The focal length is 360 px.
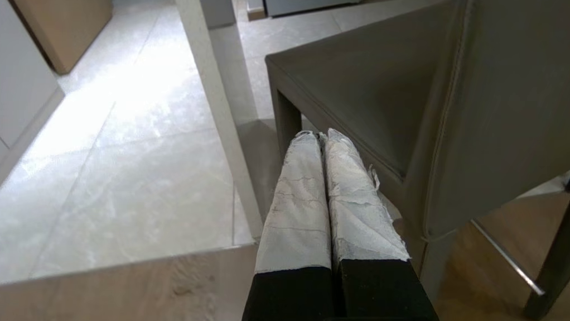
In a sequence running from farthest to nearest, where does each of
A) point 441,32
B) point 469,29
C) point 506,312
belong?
point 506,312, point 441,32, point 469,29

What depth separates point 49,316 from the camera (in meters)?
0.949

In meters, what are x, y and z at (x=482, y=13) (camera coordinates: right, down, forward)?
(0.115, -0.085, 0.210)

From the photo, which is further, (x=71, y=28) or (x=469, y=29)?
(x=71, y=28)

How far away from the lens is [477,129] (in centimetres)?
27.2

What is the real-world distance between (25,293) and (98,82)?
1256 millimetres

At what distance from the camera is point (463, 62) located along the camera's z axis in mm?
232

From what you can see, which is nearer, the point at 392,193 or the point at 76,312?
the point at 392,193

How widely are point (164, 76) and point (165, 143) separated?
0.593m

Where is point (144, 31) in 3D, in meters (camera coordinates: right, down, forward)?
(-0.928, -0.854, 2.410)

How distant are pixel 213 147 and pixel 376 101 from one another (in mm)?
988

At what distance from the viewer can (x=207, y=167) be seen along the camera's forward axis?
4.282 ft

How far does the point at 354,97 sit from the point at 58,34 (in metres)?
2.180

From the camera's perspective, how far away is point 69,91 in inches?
75.24

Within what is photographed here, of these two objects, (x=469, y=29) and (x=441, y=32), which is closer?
(x=469, y=29)

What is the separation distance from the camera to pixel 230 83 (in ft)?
2.711

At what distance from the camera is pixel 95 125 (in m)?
1.621

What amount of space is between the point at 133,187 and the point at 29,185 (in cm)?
44.2

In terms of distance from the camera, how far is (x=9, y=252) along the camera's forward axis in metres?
1.138

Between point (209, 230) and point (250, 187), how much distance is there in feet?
0.874

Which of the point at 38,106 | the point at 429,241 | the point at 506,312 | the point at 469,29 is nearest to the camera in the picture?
the point at 469,29

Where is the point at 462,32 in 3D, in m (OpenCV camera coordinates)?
(0.109, -0.078, 0.221)

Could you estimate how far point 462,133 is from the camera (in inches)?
10.60
